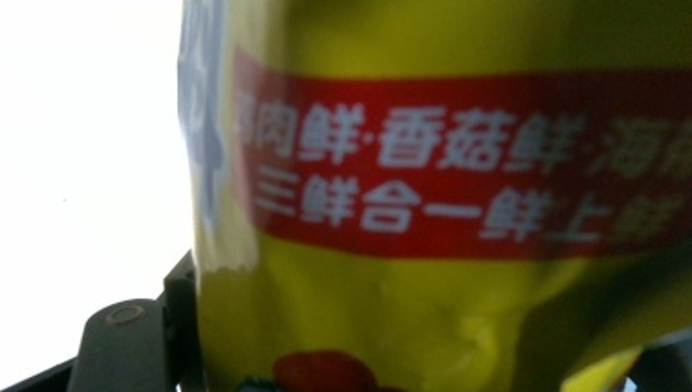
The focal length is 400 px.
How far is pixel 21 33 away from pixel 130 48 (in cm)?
7.2

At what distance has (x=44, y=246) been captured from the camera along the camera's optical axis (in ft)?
0.672

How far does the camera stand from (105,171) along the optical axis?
23.8 cm

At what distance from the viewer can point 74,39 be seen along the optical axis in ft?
0.631

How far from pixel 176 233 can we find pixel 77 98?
0.173m

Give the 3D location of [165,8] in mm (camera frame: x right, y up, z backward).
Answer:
(-116, 121, -258)

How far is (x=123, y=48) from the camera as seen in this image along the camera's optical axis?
228 mm

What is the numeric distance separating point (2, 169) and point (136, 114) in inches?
3.70

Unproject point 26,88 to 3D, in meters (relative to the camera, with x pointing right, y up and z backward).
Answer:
(-0.139, 0.046, -0.173)

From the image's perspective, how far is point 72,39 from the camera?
191 mm

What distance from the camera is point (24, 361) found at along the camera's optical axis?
0.684ft

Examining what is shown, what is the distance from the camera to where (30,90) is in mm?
175

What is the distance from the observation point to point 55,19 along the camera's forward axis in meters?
0.180

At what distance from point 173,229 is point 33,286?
0.467 feet

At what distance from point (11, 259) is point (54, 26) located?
11.0cm

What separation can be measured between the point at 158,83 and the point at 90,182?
8.3 cm

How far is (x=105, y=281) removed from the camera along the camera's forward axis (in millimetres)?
265

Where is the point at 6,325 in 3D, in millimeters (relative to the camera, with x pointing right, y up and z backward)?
(-166, -63, -193)
